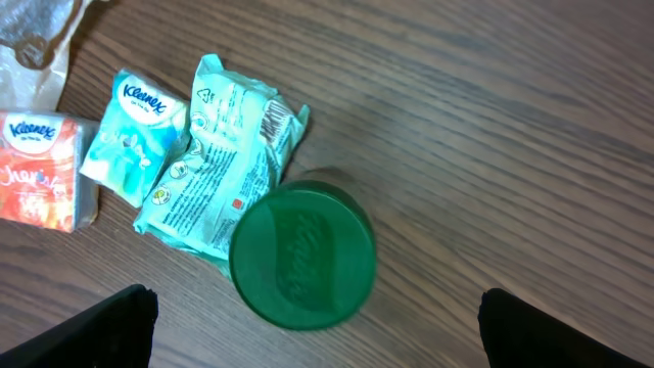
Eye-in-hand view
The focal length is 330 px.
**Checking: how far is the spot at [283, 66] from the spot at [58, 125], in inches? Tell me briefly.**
5.8 inches

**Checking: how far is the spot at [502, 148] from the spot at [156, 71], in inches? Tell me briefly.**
9.3 inches

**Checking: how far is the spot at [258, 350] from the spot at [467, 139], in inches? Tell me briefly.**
8.2 inches

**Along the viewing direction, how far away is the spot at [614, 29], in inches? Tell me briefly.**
Roughly 7.8 inches from the viewpoint.

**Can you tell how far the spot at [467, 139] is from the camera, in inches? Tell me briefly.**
I'd say 8.4 inches.

